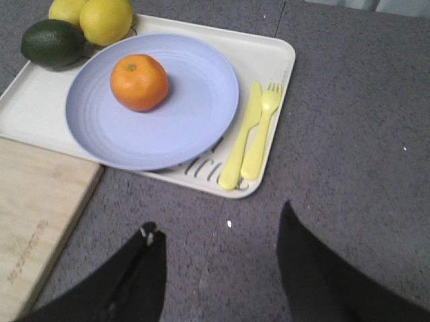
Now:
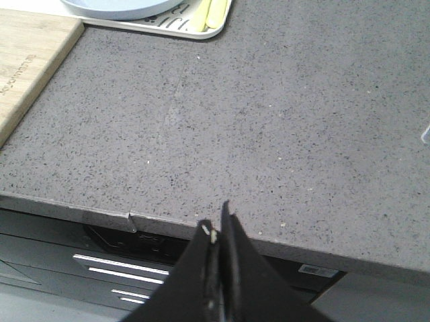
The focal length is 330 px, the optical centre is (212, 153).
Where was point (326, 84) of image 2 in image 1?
hidden
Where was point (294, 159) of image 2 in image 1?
out of view
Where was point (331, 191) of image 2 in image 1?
out of view
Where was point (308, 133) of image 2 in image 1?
out of view
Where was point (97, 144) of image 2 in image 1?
out of view
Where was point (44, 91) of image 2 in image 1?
[55, 268]
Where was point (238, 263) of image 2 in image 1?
on the gripper
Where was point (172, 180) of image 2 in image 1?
out of view
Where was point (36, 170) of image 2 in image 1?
out of view
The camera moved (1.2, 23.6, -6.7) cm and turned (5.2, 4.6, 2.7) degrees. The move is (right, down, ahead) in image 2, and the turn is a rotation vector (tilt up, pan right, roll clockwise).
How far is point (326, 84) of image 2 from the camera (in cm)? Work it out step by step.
Same point in image 1: hidden, so can't triangulate
Depth by eye ≈ 39.9 cm
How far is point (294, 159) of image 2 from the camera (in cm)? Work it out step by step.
Same point in image 1: out of view, so can't triangulate
Depth by eye ≈ 33.6 cm
